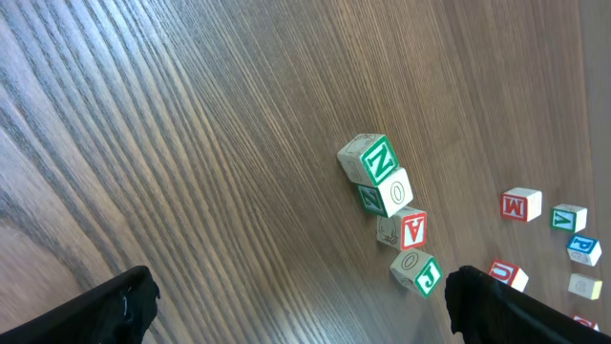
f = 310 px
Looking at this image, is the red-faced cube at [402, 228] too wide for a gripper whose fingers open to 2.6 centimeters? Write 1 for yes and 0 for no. 1
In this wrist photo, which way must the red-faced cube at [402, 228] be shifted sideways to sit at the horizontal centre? Left.
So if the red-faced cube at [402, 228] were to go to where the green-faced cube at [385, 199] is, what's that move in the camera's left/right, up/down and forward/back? Left: 1.8 centimeters / up: 2.5 centimeters / back: 1.4 centimeters.
